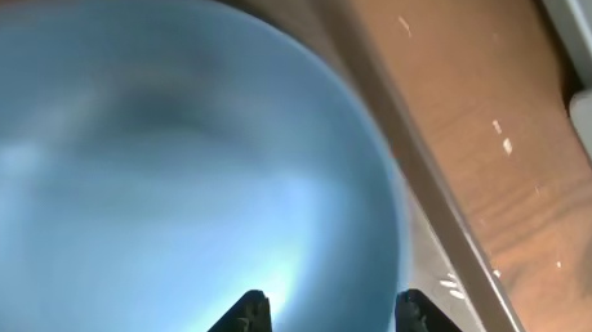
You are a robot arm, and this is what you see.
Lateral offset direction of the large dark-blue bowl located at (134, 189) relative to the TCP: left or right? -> left
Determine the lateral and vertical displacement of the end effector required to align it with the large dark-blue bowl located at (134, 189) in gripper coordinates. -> left by 9.1cm and down by 2.6cm
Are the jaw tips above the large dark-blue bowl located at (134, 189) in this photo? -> no
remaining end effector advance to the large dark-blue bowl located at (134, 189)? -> 10.1cm
